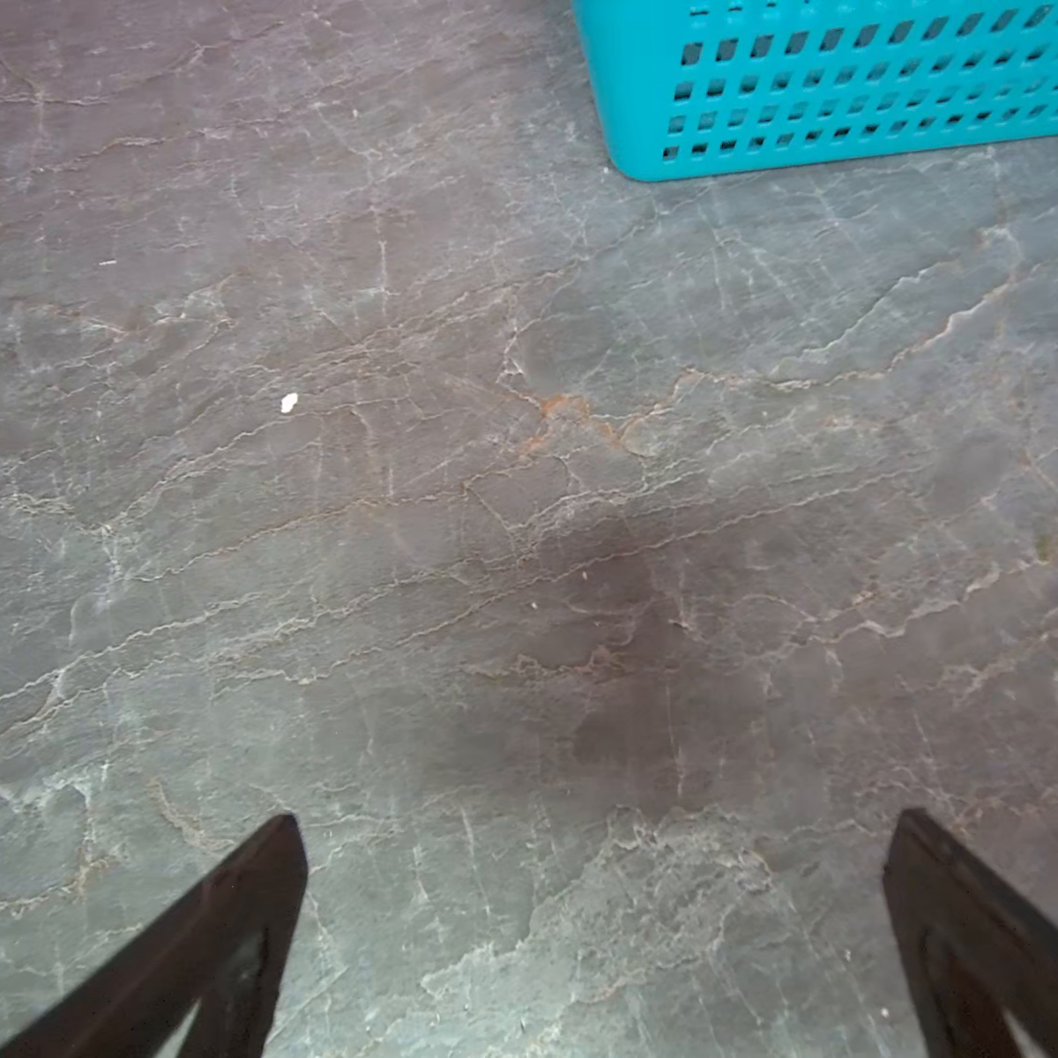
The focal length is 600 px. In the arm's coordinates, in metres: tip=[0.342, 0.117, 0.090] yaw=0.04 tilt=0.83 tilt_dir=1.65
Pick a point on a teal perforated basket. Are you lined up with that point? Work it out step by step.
Teal perforated basket: pixel (729, 85)
Spot straight below the gripper: (603, 815)
Offset right in the image ~ 0.042 m
Offset up in the image ~ 0.202 m
Image right, in the arm's axes = (cos(yaw), sin(yaw)) = (cos(0.04), sin(0.04)) = (0.999, 0.040)
Image up, in the arm's axes = (-sin(yaw), cos(yaw)) = (-0.040, 0.999)
Move = offset right * image right + offset up * image up = 0.042 * (0.999, 0.040) + 0.202 * (-0.040, 0.999) = (0.034, 0.203) m
Target = tip + move = (0.342, 0.117) + (0.034, 0.203) = (0.376, 0.320) m
Length of the move = sqrt(0.034**2 + 0.203**2) = 0.206 m
Lined up (within 0.02 m)? 0.206 >= 0.02, so no
